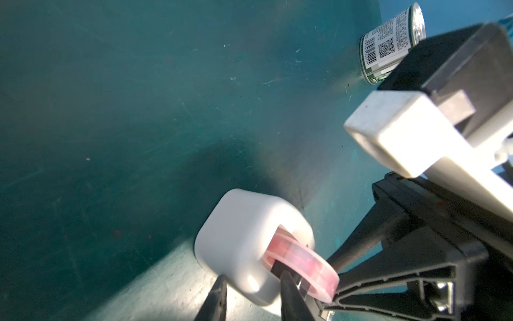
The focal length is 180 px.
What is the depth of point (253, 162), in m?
0.141
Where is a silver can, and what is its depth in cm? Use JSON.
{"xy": [391, 47], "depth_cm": 23.3}
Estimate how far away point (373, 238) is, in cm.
12.9
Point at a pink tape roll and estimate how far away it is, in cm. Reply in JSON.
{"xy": [302, 264], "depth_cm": 9.4}
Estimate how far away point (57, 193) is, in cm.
7.8
